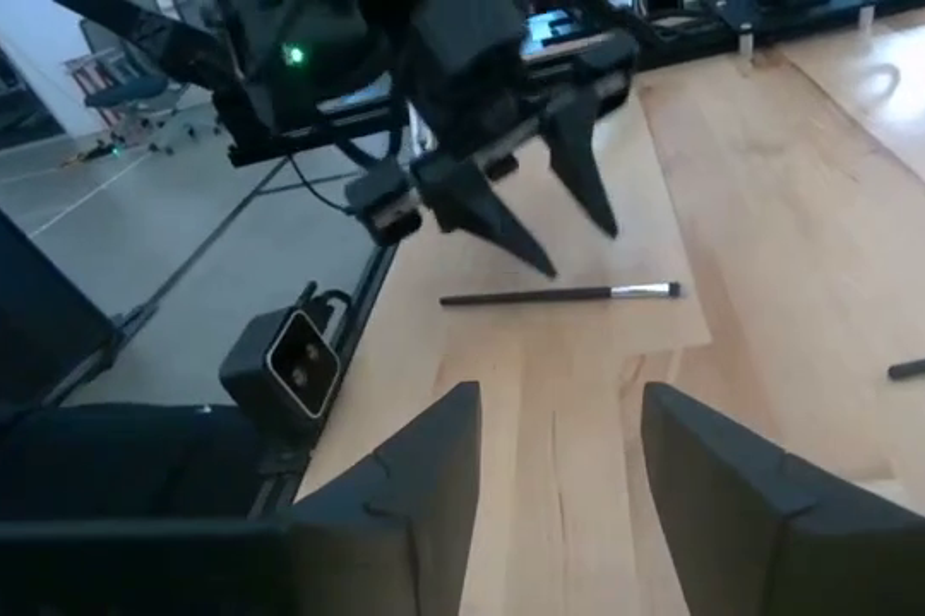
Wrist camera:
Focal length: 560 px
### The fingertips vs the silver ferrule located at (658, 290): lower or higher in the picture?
lower

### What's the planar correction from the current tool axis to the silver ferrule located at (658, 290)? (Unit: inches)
2.6 in to the right, then 1.5 in down

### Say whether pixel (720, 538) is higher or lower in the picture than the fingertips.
lower

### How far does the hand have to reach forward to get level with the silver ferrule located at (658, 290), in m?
0.186 m

